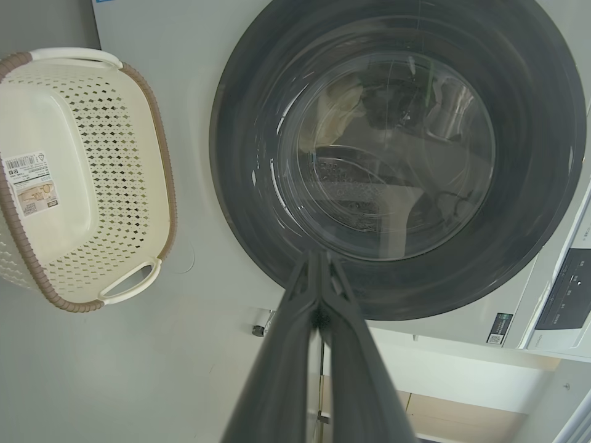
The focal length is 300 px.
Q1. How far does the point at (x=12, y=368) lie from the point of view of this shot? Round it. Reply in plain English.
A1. Measured from the camera, the point at (x=12, y=368) is 44 cm away.

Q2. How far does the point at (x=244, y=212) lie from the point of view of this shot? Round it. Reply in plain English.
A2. Measured from the camera, the point at (x=244, y=212) is 47 cm away.

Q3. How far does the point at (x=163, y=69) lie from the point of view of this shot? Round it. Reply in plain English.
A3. Measured from the camera, the point at (x=163, y=69) is 42 cm away.

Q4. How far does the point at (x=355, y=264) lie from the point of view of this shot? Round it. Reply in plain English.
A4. Measured from the camera, the point at (x=355, y=264) is 47 cm away.

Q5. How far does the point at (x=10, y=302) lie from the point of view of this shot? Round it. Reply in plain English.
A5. Measured from the camera, the point at (x=10, y=302) is 43 cm away.

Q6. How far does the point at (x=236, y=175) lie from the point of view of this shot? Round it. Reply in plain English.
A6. Measured from the camera, the point at (x=236, y=175) is 44 cm away.

